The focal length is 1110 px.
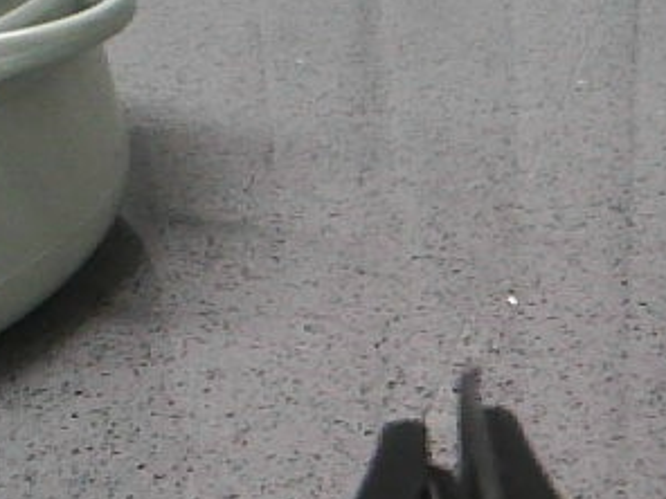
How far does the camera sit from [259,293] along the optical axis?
1.424 feet

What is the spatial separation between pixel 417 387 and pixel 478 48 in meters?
0.300

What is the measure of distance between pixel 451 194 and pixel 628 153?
0.291 feet

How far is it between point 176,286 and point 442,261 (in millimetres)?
105

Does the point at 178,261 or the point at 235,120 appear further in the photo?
the point at 235,120

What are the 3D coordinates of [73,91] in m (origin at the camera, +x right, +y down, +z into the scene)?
(-0.091, -0.056, 0.398)

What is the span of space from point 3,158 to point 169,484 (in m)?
0.120

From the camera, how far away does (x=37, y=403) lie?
0.390m

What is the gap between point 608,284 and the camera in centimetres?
41.6

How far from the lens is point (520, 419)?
14.09 inches

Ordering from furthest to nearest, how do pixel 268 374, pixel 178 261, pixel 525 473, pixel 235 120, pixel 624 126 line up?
pixel 235 120 > pixel 624 126 > pixel 178 261 > pixel 268 374 > pixel 525 473

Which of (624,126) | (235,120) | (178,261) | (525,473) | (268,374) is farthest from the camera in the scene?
(235,120)

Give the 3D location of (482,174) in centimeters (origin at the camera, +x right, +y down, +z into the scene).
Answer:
(6.8, -3.4, 49.8)

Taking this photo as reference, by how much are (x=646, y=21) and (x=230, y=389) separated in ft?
1.252

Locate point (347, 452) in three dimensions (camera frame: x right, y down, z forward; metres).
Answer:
(0.005, 0.064, 0.354)

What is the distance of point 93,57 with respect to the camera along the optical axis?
415 millimetres

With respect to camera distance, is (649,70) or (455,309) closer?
(455,309)

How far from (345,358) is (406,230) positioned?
8.7 cm

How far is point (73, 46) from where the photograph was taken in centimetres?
35.1

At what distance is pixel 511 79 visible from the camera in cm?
58.4

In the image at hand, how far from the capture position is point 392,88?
1.920ft

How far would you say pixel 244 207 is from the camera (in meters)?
0.492

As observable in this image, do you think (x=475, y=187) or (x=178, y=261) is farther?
(x=475, y=187)
